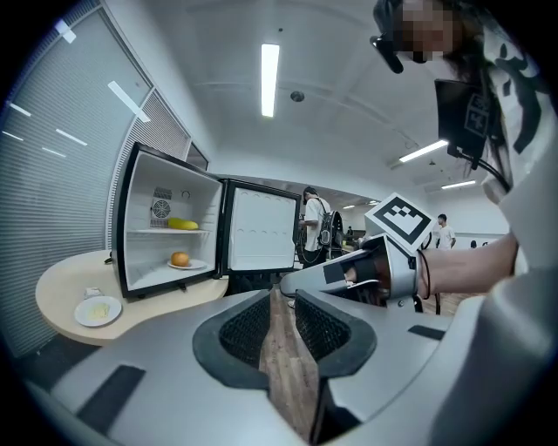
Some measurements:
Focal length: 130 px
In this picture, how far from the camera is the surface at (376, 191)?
11 ft
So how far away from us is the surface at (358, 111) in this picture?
7 ft
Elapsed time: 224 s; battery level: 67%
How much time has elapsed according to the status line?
The elapsed time is 224 s.
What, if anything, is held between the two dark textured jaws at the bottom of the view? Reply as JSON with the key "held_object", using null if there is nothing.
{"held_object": null}
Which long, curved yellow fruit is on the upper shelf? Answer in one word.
Banana
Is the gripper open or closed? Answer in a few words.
The gripper is open.
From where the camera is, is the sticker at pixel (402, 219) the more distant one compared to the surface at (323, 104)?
no
